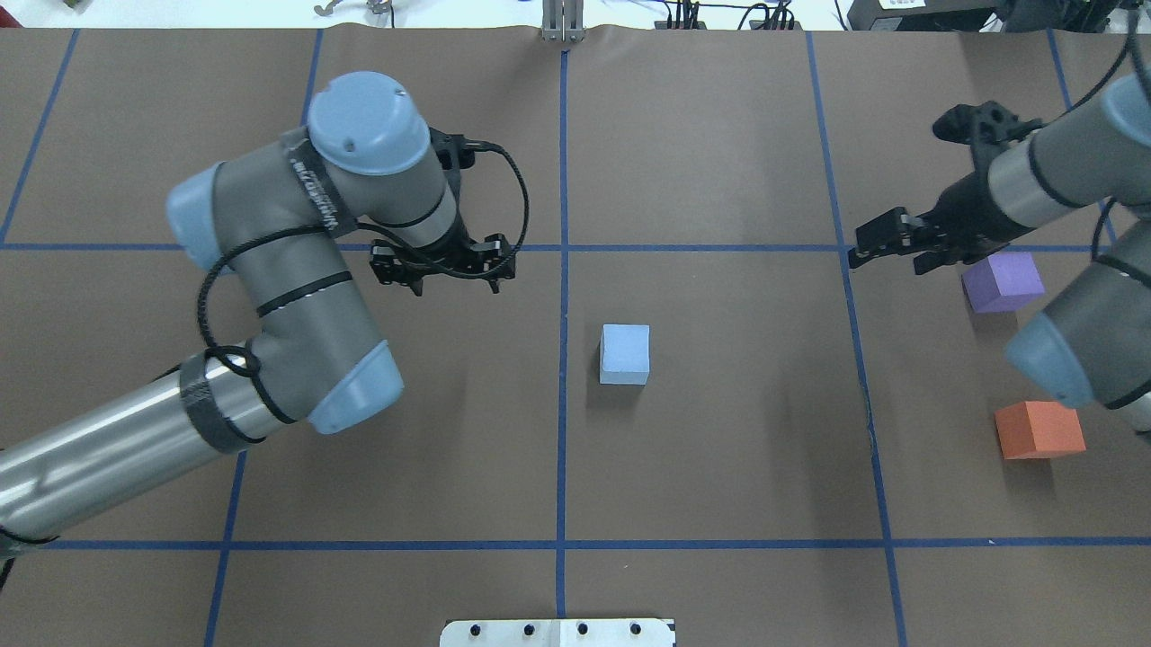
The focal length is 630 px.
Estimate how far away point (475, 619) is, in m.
0.721
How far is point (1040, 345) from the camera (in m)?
0.855
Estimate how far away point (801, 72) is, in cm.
102.0
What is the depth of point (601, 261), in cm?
89.2
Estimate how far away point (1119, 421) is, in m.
0.821
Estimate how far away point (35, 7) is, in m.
1.162
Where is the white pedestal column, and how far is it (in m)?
(453, 632), 0.709 m
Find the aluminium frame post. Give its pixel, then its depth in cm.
(562, 21), 99.1 cm
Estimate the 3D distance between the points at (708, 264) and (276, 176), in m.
0.592
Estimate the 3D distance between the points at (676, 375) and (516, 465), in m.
0.239
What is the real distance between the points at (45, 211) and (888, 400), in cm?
120.1
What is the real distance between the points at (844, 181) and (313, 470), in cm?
84.4
